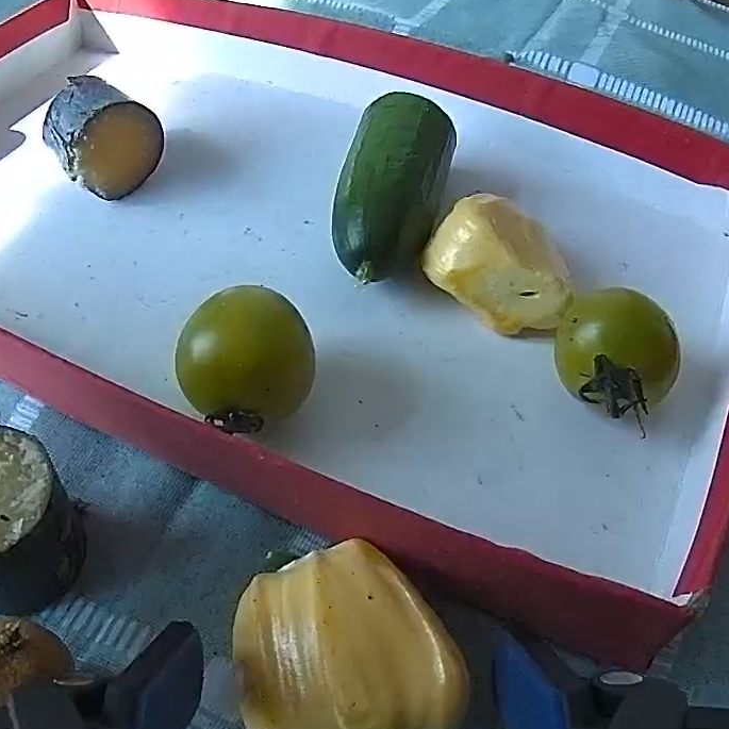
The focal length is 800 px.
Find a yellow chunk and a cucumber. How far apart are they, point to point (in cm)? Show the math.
Yellow chunk: pixel (487, 257), depth ≈ 21.6 cm
Cucumber: pixel (393, 180), depth ≈ 22.9 cm
Difference across the image ≈ 3.7 cm
Depth difference = 22.9 - 21.6 = 1.3 cm
Straight-line distance = sqrt(difference across the image^2 + depth difference^2) = sqrt(3.7^2 + 1.3^2) = 3.9 cm
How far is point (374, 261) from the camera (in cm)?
22.5
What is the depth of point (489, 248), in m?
0.216
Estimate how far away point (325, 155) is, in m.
0.277
